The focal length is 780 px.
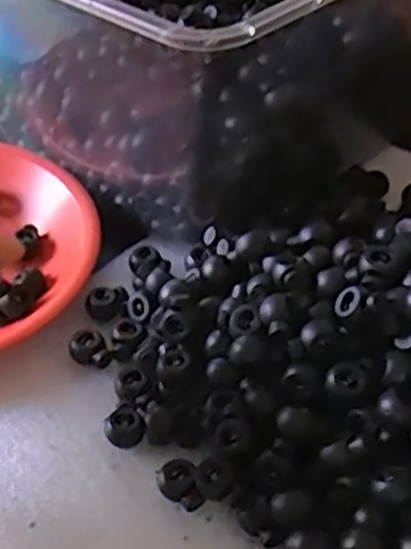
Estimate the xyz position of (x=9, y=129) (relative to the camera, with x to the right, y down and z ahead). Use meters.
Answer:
(-0.126, -0.093, 0.503)

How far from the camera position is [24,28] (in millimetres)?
495

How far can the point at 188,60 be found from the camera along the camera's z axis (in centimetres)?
43.2

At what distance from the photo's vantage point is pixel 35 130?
1.581 ft

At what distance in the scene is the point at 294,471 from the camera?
12.24 inches

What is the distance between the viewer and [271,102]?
401 mm

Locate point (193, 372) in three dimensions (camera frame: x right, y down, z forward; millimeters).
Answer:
(-6, 44, 350)

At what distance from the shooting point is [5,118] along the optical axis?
50.0 cm

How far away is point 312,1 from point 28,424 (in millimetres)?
227

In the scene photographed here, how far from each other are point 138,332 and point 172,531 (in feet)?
0.343

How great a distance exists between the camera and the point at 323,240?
380mm

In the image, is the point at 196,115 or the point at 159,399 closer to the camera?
the point at 159,399

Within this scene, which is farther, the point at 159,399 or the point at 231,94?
the point at 231,94

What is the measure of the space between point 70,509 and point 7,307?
12.0cm

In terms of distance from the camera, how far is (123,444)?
13.57 inches

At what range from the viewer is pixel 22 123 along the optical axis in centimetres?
48.8

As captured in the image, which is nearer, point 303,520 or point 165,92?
point 303,520

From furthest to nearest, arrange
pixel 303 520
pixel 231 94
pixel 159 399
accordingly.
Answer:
1. pixel 231 94
2. pixel 159 399
3. pixel 303 520

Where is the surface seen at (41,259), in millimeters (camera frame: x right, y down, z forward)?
(-95, -8, 447)

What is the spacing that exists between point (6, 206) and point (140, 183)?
10.0 centimetres

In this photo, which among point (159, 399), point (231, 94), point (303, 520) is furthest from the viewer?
point (231, 94)

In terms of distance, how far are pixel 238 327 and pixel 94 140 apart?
6.30 inches

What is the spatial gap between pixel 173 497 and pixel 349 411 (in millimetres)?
81
